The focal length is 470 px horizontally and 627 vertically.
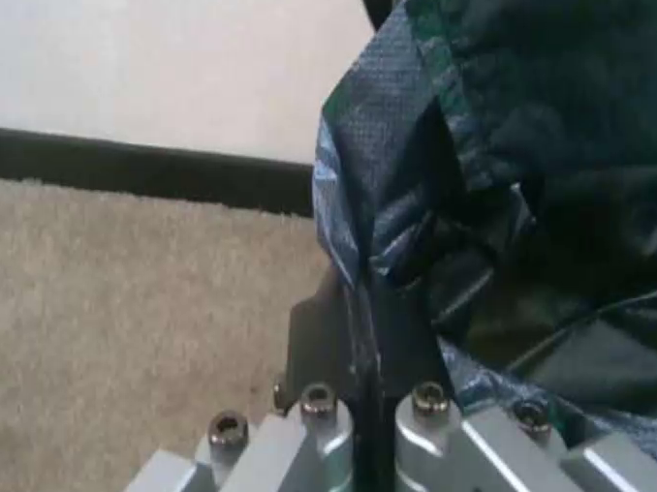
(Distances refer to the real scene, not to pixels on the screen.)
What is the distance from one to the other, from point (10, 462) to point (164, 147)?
29.0 cm

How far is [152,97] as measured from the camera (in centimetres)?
52.0

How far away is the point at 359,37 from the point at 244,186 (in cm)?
18.9

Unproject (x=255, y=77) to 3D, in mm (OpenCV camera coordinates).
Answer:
(-79, -136, 510)

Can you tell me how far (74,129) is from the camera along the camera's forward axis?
1.765ft

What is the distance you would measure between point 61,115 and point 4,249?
127 mm

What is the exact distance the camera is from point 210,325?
0.479 meters

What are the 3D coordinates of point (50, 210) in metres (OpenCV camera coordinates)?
(-0.323, -0.031, 0.536)

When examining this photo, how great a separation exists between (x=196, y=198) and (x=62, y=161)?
159mm

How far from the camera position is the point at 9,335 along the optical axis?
0.436 metres

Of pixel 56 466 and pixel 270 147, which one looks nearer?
pixel 56 466

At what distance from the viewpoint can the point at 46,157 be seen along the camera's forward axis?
0.547 m

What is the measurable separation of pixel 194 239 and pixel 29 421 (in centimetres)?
21.6

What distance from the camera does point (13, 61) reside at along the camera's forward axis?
0.498 metres

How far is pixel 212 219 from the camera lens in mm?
564

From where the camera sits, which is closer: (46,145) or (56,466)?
(56,466)

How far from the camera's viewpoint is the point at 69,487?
36.6cm

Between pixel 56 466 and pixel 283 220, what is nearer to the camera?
pixel 56 466

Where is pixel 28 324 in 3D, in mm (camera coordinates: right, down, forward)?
(-291, 58, 446)

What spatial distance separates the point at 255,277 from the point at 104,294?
0.157m

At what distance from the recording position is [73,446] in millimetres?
385
